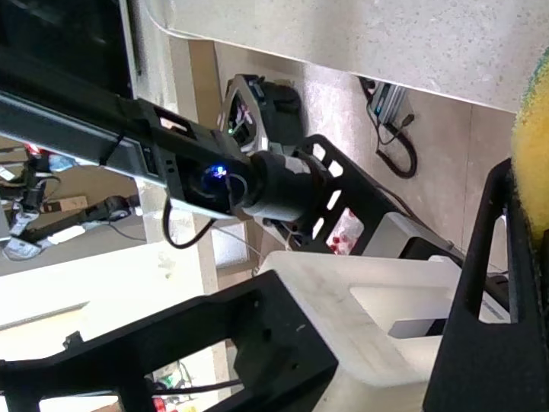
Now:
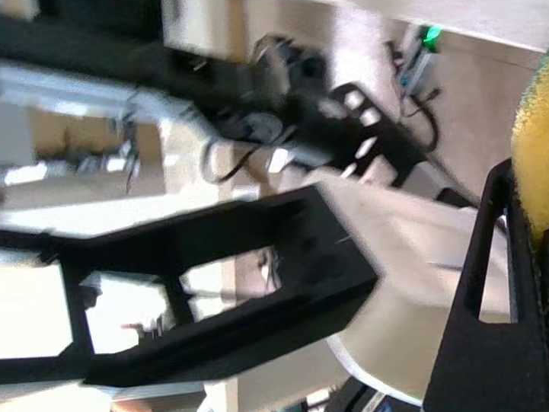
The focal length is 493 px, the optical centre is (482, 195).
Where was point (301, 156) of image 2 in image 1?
[270, 216]
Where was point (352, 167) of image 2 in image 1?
[322, 221]
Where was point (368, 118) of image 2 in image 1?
[333, 171]
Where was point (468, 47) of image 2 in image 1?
hidden
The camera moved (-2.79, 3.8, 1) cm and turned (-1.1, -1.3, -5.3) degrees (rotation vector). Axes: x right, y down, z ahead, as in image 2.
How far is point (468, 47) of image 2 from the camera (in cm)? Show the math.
In image 1: hidden, so can't triangulate
Depth by eye ≈ 172.7 cm
